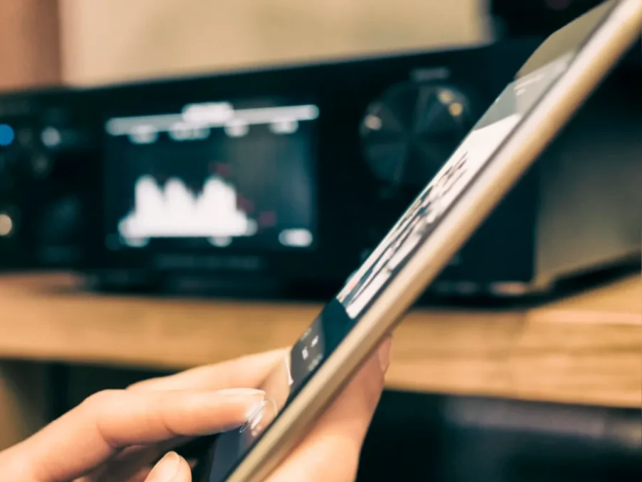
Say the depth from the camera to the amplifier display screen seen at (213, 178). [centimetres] Somewhere near 54 cm.
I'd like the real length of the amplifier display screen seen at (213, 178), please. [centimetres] Around 10 cm long.
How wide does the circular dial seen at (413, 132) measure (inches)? I'd say 2 in.
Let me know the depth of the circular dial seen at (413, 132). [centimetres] About 49 cm.
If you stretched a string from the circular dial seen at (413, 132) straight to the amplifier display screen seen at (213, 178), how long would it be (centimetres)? approx 10 cm
